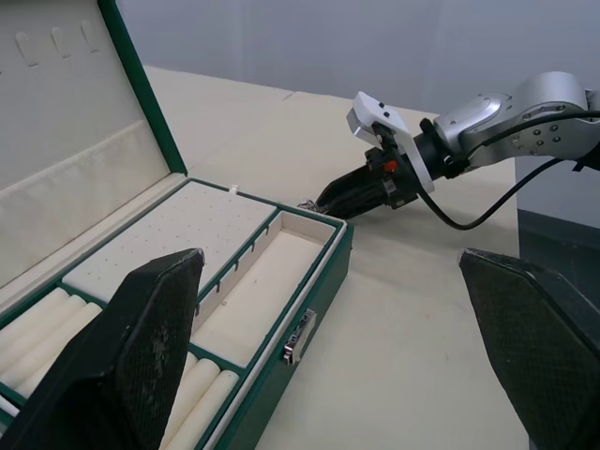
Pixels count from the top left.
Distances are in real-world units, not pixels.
> Checking: how far is the point at x=368, y=135 from the point at x=252, y=370?
about 22.0 centimetres
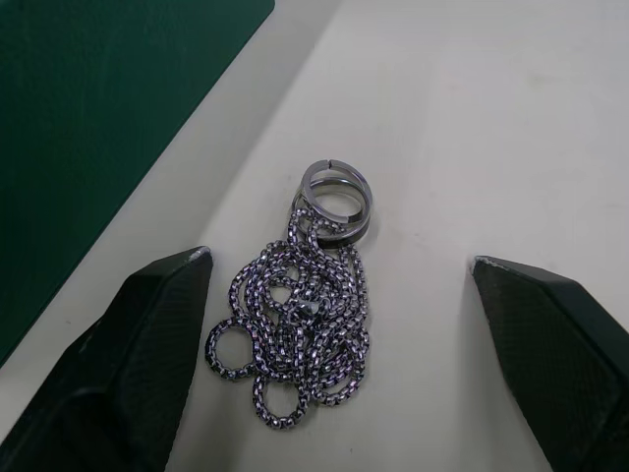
> Checking: how far is the point at x=573, y=292 from the point at x=180, y=424?
about 8.4 centimetres
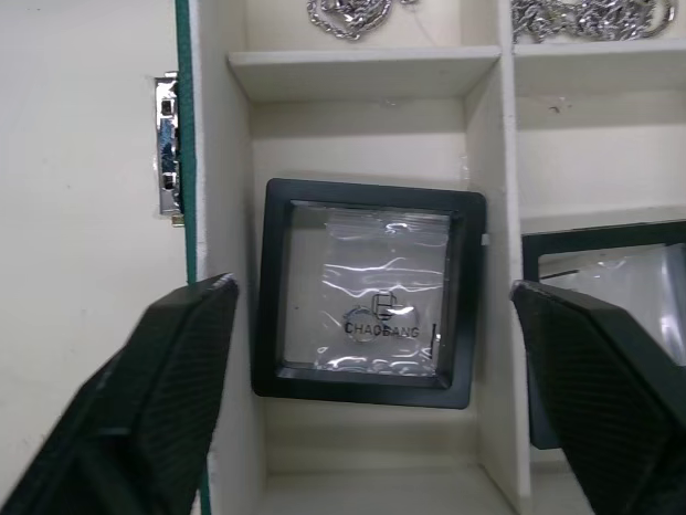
> Checking: how far is the black display case at pixel x=368, y=293 from the point at x=370, y=282?
about 0.4 centimetres
